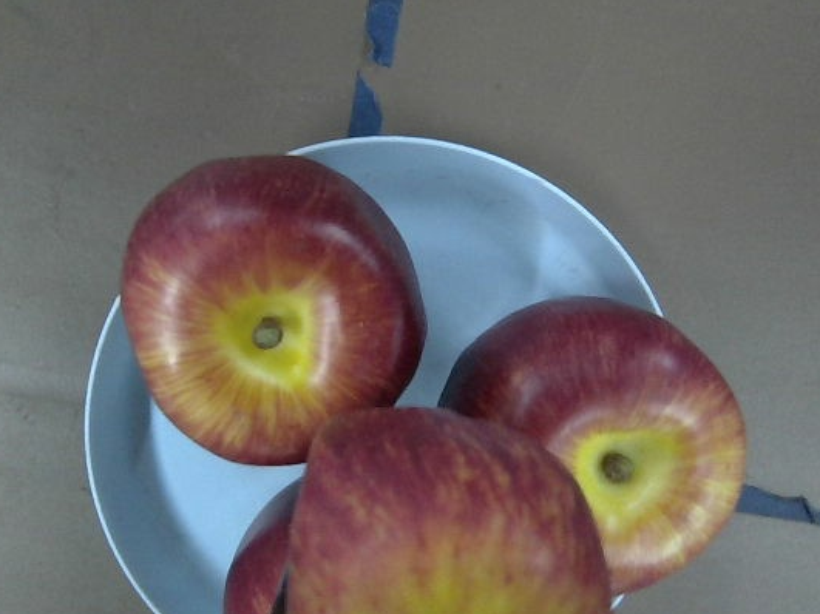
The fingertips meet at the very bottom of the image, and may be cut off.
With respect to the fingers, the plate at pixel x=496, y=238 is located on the right.
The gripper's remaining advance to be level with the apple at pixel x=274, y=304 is 0.7 centimetres.
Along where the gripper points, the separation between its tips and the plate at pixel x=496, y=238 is 7.4 centimetres.
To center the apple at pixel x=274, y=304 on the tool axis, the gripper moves 3.5 centimetres left and 6.6 centimetres up.
